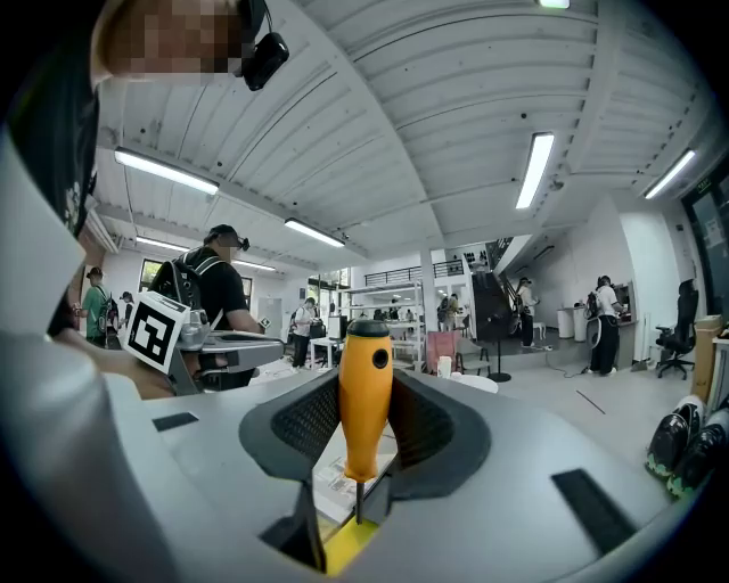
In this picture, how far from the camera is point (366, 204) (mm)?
2530 millimetres.
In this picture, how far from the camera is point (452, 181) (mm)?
1948 millimetres.
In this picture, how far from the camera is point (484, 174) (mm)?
1734 millimetres.
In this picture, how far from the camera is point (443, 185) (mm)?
2032 millimetres.
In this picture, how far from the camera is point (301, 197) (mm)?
2284 millimetres.
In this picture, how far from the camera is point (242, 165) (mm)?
1545 millimetres.
